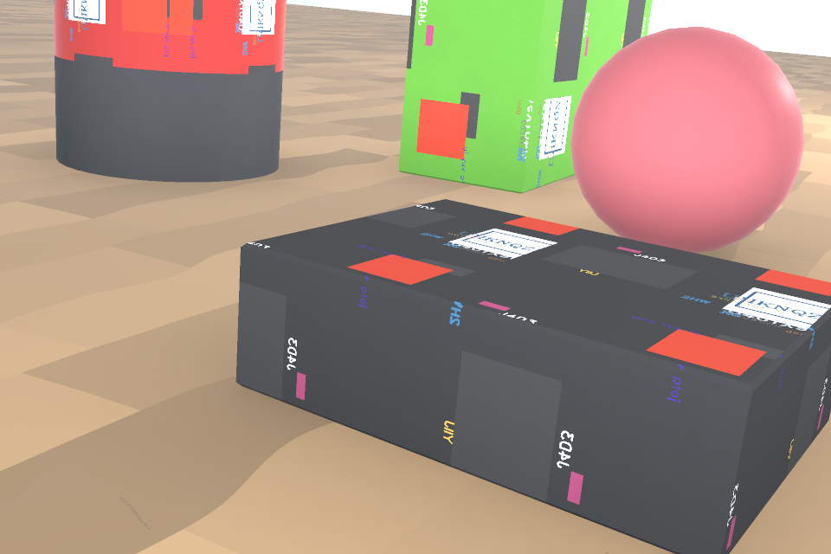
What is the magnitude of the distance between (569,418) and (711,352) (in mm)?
23

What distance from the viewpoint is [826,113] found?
0.895m

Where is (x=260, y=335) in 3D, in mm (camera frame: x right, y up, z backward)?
(-28, -11, -178)

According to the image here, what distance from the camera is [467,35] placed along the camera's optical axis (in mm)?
391

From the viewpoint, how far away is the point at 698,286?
6.86 inches

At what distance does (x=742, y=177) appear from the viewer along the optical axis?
0.279 metres

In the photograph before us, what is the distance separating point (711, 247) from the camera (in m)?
0.301

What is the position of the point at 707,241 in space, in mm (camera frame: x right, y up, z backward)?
(88, 11, -296)

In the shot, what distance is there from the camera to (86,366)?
188 mm

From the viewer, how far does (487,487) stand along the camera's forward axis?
0.506 ft

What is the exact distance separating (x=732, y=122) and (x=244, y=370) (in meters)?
0.165

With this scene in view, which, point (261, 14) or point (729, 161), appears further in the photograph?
point (261, 14)

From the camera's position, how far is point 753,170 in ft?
0.917

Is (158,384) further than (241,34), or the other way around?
(241,34)

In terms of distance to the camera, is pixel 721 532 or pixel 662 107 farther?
pixel 662 107

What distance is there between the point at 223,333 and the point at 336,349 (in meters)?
0.051

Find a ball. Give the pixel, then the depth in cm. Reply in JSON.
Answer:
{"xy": [687, 139], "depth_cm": 27.6}

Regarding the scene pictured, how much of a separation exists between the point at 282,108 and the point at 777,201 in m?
0.368
